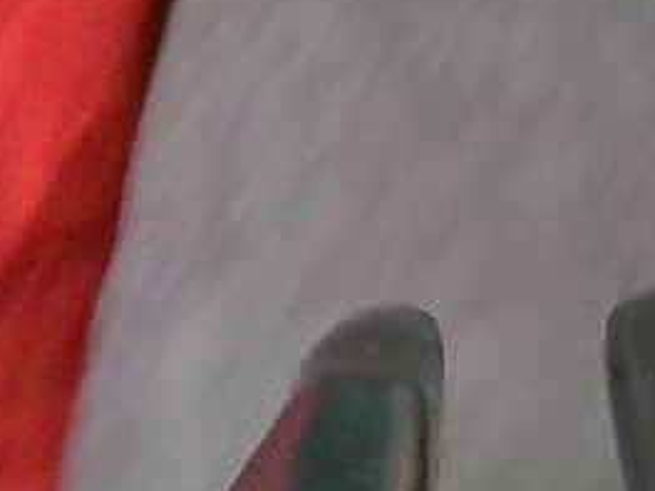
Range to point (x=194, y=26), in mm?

roughly 272 millimetres

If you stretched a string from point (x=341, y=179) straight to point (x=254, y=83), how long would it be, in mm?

roughly 46 millimetres

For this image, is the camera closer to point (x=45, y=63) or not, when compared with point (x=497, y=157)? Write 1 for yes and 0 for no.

0

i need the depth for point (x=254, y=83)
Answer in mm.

roughly 243 millimetres

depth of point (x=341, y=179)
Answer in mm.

roughly 209 millimetres

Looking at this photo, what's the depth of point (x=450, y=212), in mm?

roughly 188 millimetres

